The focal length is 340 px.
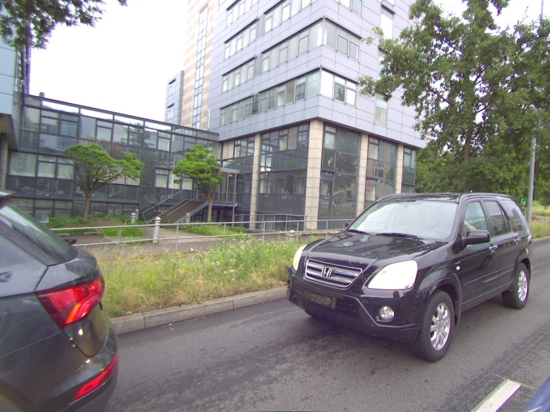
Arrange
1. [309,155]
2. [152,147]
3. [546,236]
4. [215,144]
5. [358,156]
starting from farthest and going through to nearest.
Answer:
[215,144] → [152,147] → [358,156] → [309,155] → [546,236]

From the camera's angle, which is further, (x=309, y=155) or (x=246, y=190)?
(x=246, y=190)

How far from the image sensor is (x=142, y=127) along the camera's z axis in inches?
1230

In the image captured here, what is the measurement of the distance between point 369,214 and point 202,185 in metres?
22.9

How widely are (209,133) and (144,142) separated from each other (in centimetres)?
650

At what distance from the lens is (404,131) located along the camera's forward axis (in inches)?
1139

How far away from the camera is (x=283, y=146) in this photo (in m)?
28.0

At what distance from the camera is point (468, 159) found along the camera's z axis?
39.5 feet

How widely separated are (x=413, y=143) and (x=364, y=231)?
28.3m

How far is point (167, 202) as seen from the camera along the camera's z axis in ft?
108

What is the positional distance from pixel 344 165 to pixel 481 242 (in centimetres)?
2248

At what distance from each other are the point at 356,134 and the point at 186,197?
689 inches

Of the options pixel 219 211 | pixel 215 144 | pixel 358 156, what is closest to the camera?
pixel 358 156

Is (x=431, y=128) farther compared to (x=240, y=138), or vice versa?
(x=240, y=138)

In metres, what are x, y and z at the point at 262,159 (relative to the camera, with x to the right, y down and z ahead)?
(-1.10, -3.88, 29.73)

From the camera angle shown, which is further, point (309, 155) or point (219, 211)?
point (219, 211)

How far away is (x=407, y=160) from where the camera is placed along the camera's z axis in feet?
99.9

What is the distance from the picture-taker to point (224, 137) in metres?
34.5

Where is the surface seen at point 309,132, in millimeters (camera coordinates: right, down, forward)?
(2525, -5135, 24591)

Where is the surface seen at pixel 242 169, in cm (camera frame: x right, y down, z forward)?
(-307, -337, 3242)

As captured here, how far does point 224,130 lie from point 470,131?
25329 mm

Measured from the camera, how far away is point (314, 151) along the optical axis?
78.3 ft

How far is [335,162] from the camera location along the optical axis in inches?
994
